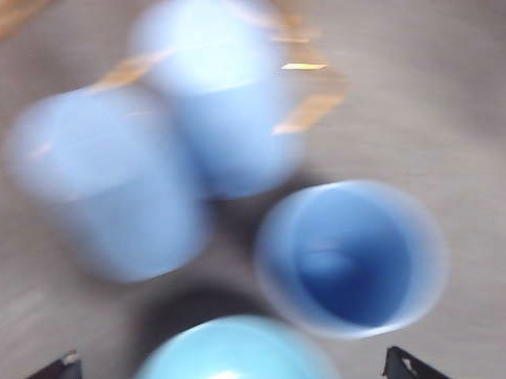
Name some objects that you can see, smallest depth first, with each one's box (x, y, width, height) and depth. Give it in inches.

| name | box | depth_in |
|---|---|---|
| light blue cup | [5, 89, 204, 192] | 8.6 |
| light blue cup | [131, 0, 171, 198] | 9.2 |

